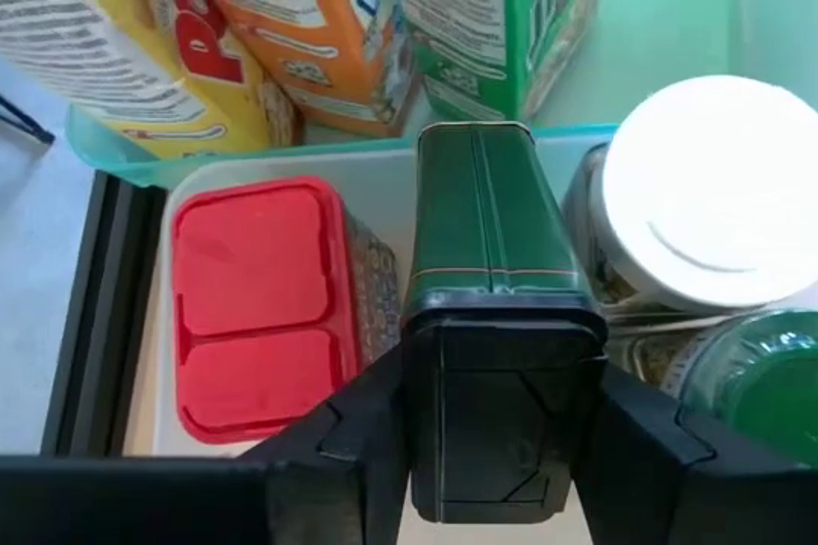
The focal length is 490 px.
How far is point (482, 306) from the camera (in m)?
0.072
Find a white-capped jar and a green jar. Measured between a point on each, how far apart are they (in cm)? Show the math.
White-capped jar: pixel (709, 206), depth: about 8.8 cm
Green jar: pixel (796, 373), depth: about 8.3 cm
Gap across the image: about 3.1 cm
Depth gap = 8.8 - 8.3 = 0.5 cm
Total distance = sqrt(gap across the image^2 + depth gap^2) = sqrt(3.1^2 + 0.5^2) = 3.1 cm
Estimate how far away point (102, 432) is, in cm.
19.9
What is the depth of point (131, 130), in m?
0.143
